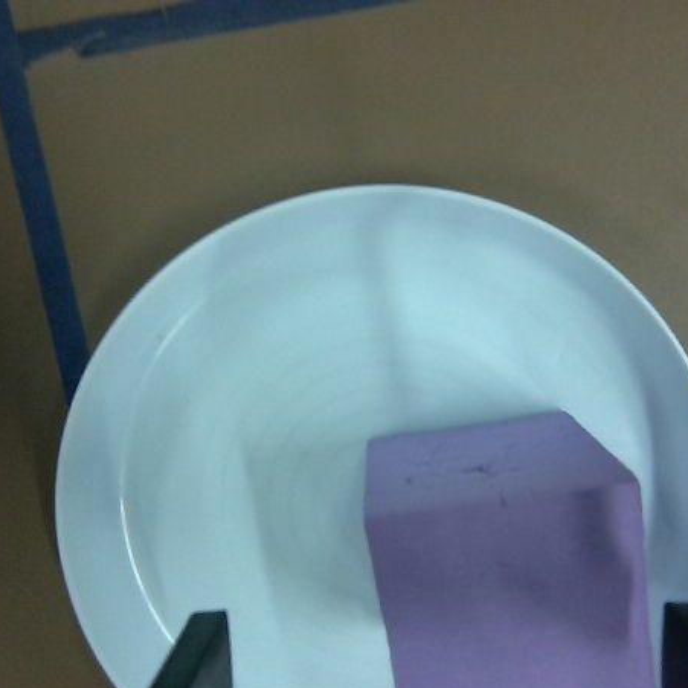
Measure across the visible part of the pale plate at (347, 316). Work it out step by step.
Actual size ≈ 18.3 cm
Edge pixels: (61, 557), (683, 354)
Apparent size = √((683 - 61)² + (557 - 354)²) = 654 px
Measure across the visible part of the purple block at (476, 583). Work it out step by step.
Actual size ≈ 5.6 cm
Edge pixels: (379, 592), (644, 568)
Apparent size = √((644 - 379)² + (592 - 568)²) = 266 px
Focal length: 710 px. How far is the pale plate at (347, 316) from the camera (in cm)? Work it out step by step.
Depth = focal length · actual size / apparent size = 710 · 18.3 / 654 = 19.9 cm
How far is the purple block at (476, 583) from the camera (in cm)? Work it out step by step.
Depth = focal length · actual size / apparent size = 710 · 5.6 / 266 = 14.9 cm
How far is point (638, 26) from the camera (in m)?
0.191
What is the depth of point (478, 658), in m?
0.152
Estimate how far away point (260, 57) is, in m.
0.195
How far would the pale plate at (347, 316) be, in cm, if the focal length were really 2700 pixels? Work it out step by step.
Depth = focal length · actual size / apparent size = 2700 · 18.3 / 654 = 75.6 cm
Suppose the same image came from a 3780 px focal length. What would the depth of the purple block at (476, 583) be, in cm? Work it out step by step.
Depth = focal length · actual size / apparent size = 3780 · 5.6 / 266 = 79.6 cm
